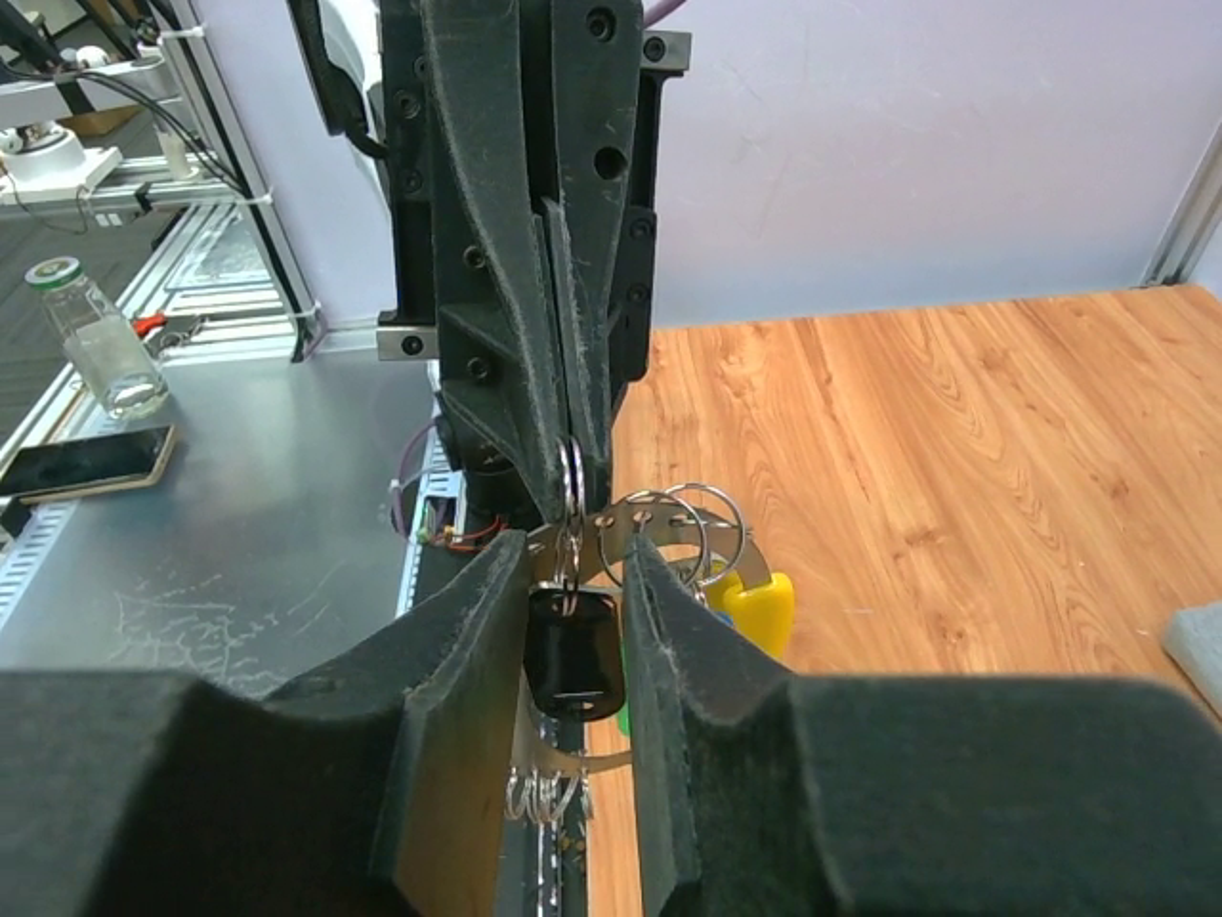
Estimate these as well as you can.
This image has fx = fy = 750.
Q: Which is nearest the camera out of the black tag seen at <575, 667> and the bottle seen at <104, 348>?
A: the black tag
